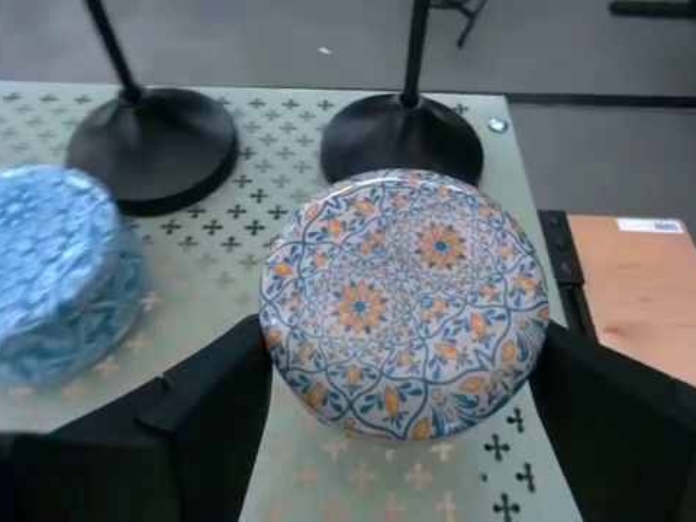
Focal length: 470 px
1. Report the depth value at the patterned round candle at (405, 296). Roughly is fine.
0.10 meters
2. the spot at (193, 35) further from lens than the blue candle at (9, 268)
(yes/no)
yes
3. Estimate the camera's range to the spot at (664, 35). Roughly is fine.
2.01 meters
